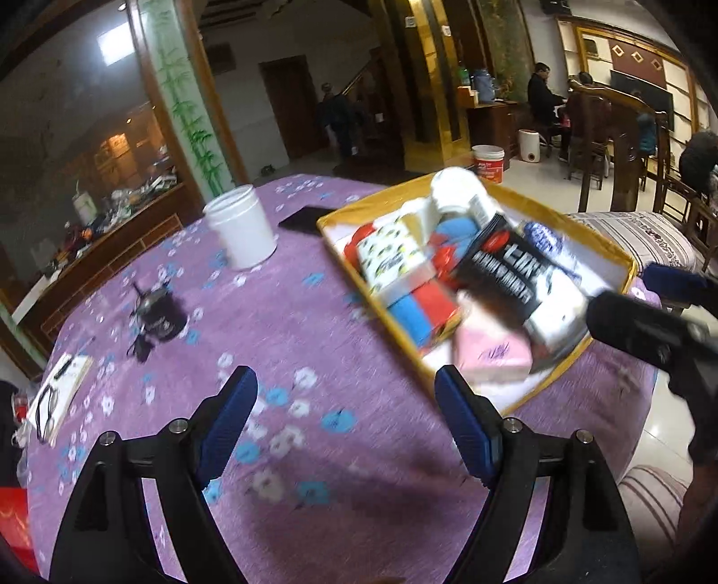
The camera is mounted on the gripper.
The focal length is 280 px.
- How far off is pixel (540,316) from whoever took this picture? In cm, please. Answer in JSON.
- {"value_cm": 15.2}
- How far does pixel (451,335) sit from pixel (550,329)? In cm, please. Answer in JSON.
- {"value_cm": 8.5}
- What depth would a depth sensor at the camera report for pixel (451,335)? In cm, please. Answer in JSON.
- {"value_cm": 21.6}
